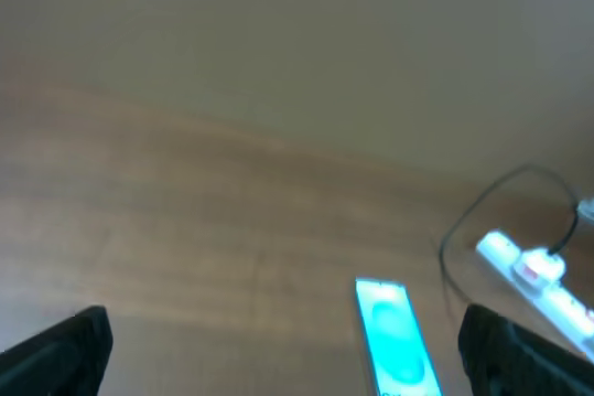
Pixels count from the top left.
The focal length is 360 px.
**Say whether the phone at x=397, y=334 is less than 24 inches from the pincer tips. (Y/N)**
Y

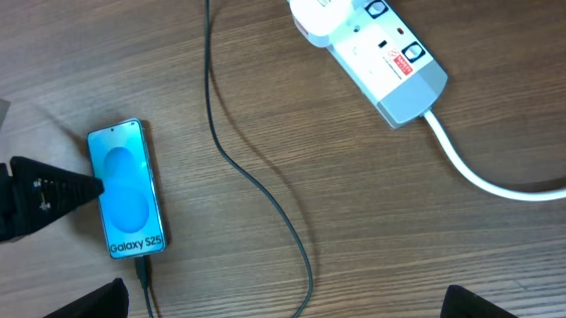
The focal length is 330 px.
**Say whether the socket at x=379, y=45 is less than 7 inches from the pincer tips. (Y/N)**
N

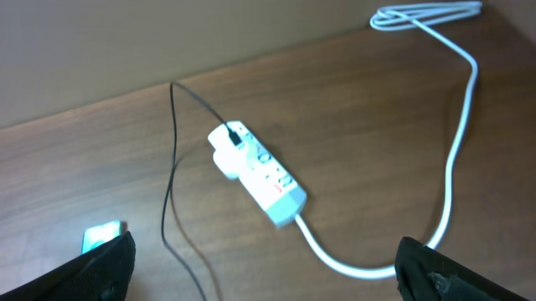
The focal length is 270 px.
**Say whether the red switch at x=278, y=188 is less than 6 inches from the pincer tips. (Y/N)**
N

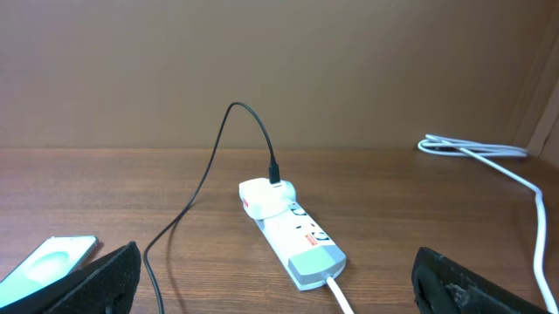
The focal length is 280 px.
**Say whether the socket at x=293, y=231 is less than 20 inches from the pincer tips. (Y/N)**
Y

